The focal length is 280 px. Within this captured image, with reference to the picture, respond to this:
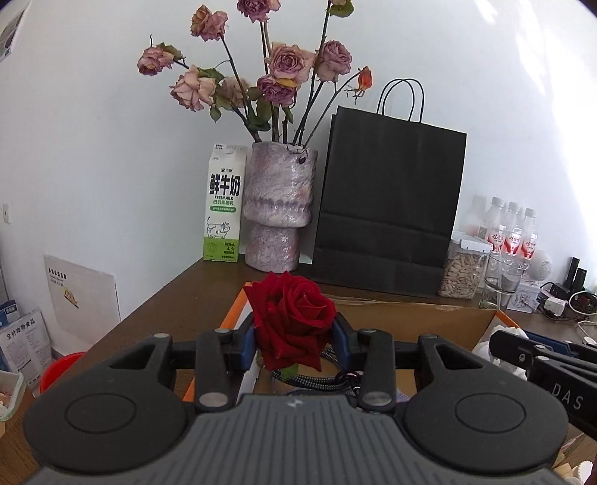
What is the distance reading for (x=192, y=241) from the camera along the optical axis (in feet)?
2.128

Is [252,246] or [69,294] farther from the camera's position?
[69,294]

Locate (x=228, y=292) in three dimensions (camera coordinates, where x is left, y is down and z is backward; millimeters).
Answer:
(107, 68, -428)

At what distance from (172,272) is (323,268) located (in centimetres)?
41.2

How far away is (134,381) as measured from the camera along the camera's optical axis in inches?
2.33

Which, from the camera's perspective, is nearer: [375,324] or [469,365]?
[469,365]

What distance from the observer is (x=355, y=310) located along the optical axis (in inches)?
12.02

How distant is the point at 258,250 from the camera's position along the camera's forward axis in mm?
526

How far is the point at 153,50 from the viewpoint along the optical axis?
340 mm

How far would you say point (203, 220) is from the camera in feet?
2.066

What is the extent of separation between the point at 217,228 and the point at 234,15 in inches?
20.81

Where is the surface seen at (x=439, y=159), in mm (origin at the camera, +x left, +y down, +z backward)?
(-258, -163, -437)

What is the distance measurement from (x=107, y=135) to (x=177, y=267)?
429mm

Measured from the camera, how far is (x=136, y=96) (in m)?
0.561

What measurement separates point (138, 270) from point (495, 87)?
105.8 cm

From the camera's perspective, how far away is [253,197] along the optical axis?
0.489 meters

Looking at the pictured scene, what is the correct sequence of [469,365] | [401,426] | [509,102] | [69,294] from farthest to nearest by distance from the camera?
[69,294]
[509,102]
[469,365]
[401,426]

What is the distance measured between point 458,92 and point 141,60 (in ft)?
2.155

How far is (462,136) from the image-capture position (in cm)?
41.2

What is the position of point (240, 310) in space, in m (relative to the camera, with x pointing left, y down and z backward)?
(0.052, 0.056, -0.249)

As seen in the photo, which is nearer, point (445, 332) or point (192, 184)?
point (445, 332)

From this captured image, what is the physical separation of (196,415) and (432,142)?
52.2cm

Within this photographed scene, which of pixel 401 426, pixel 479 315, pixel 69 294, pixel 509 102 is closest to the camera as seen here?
pixel 401 426
